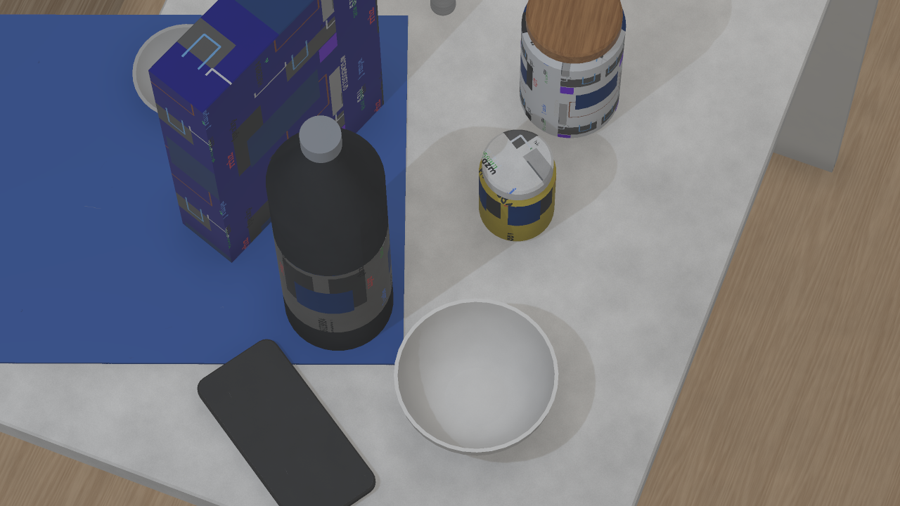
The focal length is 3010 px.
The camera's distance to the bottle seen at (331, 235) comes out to 2.20 m.
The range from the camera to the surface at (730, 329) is 3.41 m.
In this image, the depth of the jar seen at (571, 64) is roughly 2.36 m.
